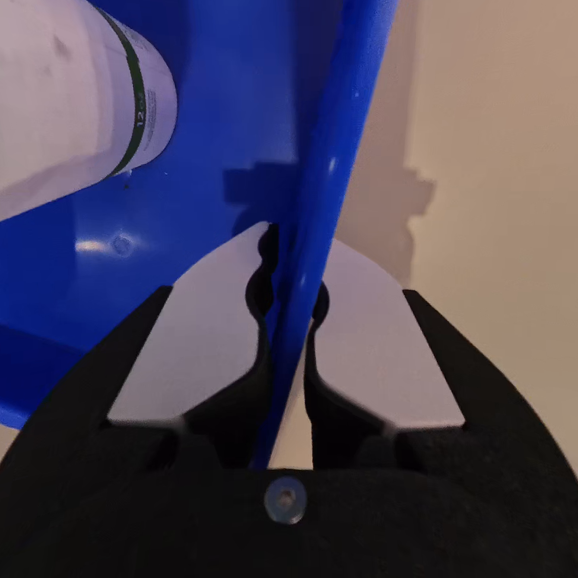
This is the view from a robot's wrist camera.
Input: Depth to the cups at x=22, y=94, please.
Output: 2.9 inches
Input: i need the depth for the point at x=176, y=473
Output: 2.1 inches
Input: Tell me the distance from the viewpoint to the point at x=171, y=410.
Output: 2.6 inches
Input: 3.3 inches: is the point at x=560, y=118 farther than that from the camera? True or false?
Output: true
Input: Tell me the distance between the cups at x=22, y=94 and the point at x=525, y=177.
Output: 7.0 inches
Input: Who's closer to the camera, the point at x=41, y=151 or the point at x=220, y=111?
Output: the point at x=41, y=151
Input: What's the camera depth reading for the point at x=525, y=177?
Output: 5.8 inches
Input: Kindly provide the distance between the point at x=560, y=118 and the point at x=220, y=111.
Output: 5.6 inches
